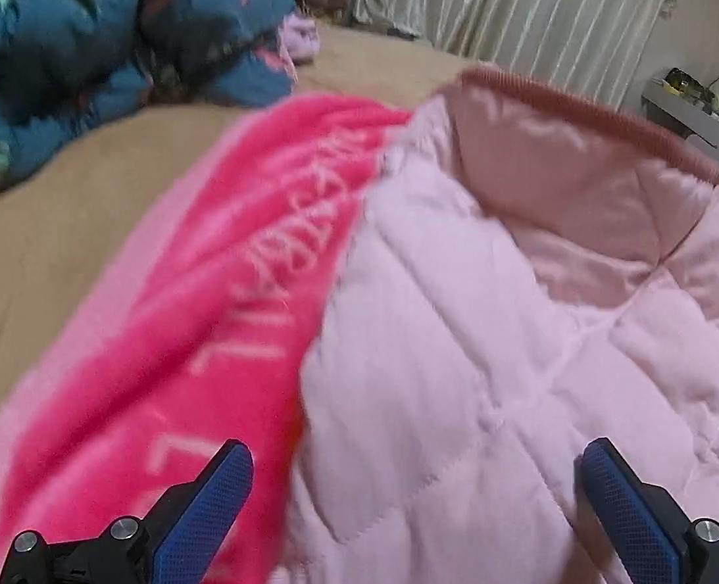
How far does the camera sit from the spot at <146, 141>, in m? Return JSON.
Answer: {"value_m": 0.445}
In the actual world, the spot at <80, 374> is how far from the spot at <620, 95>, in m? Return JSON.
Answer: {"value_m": 3.013}
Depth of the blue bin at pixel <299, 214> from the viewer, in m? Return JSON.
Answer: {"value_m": null}
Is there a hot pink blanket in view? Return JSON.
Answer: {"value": true}
